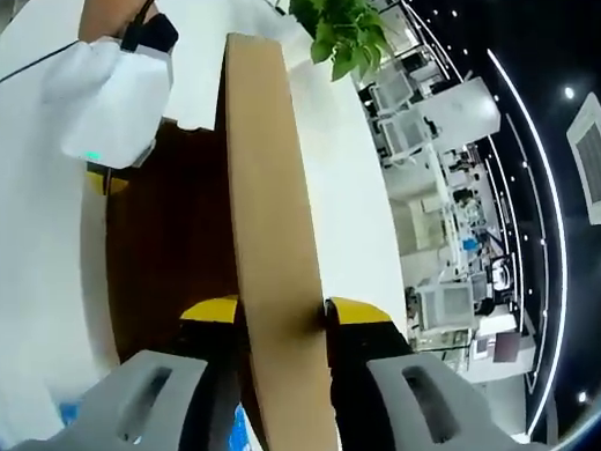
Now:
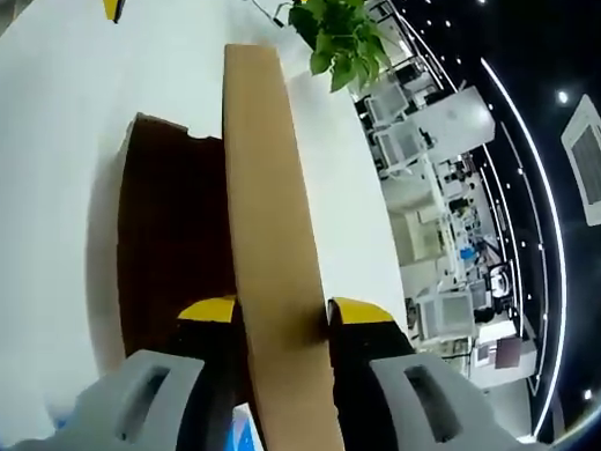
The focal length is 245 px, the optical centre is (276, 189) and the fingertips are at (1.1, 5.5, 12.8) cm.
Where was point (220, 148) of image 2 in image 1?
[219, 143]
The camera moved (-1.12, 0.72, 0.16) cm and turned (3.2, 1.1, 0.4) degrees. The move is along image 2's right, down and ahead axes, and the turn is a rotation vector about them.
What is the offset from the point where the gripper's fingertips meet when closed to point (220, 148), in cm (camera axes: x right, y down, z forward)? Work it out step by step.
Match in image 1: (219, 143)
Lens distortion: small
Corrected for the turn = (219, 143) rotated by (-3.2, -1.1, -0.4) degrees = (214, 157)
Disparity in y = 157 - 148 = 9 px, too small to triangulate
Depth by eye ≈ 27.2 cm
Right of the camera ≈ -6.5 cm
Down from the camera ≈ -4.7 cm
Offset = (right, down, depth) - fingertips = (-6.5, -4.7, 27.2) - (1.1, 5.5, 12.8) = (-7.6, -10.2, 14.4) cm
Between the fingers? no
